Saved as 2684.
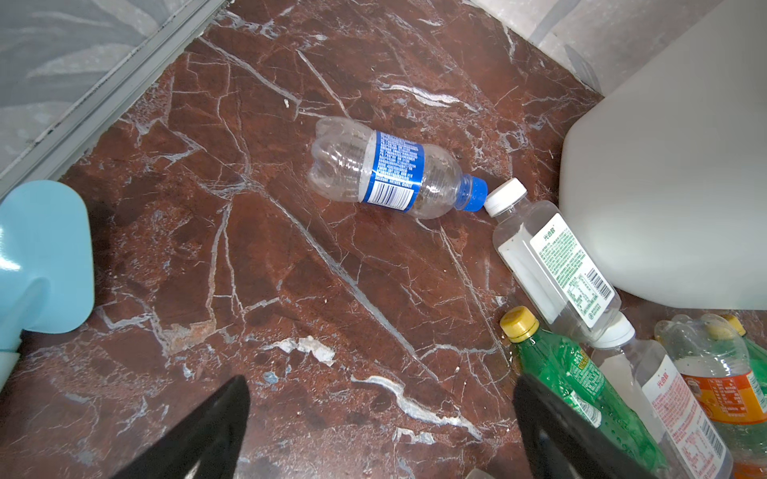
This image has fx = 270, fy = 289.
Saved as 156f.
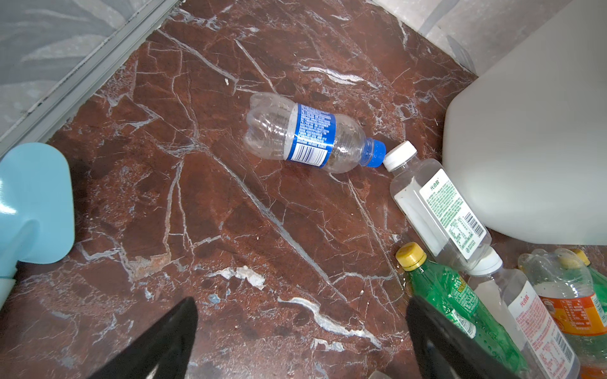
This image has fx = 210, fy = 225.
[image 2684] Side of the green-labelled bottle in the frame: right.
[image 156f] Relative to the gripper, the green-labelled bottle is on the right.
